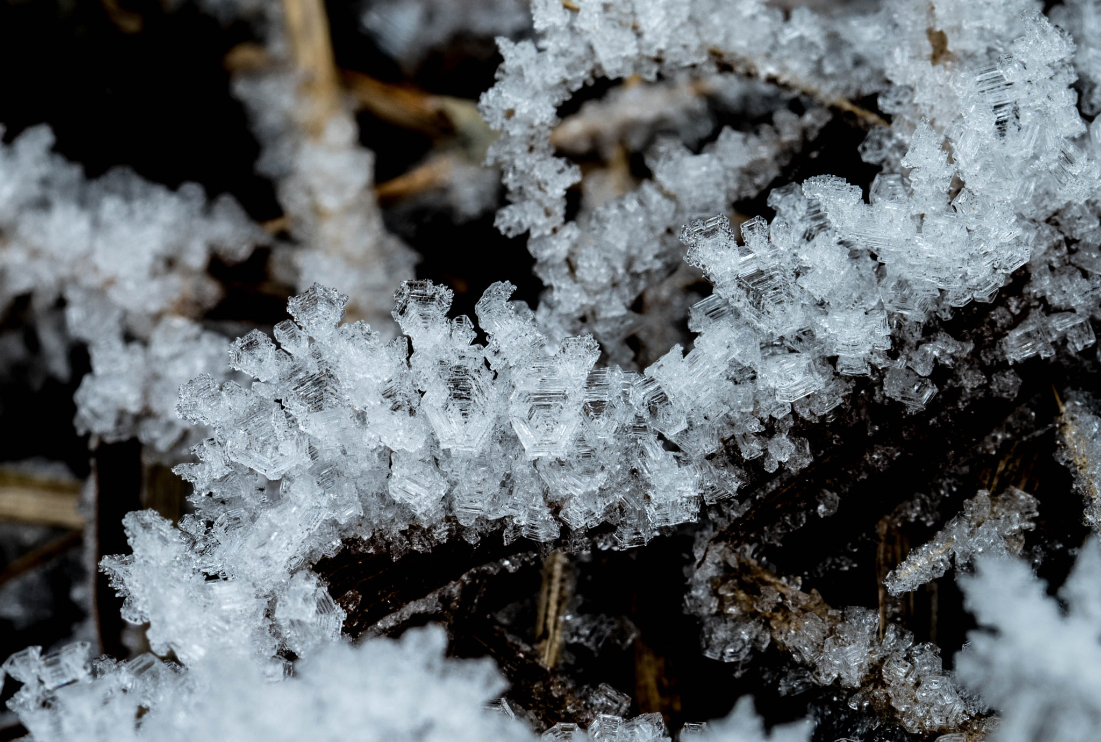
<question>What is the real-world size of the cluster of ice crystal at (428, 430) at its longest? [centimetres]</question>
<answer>Approx. 2.5 cm</answer>
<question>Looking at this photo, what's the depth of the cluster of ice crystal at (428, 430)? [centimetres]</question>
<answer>Approx. 6.0 cm</answer>
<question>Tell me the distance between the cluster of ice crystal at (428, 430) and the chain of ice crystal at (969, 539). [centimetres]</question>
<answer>Approx. 2.8 cm</answer>
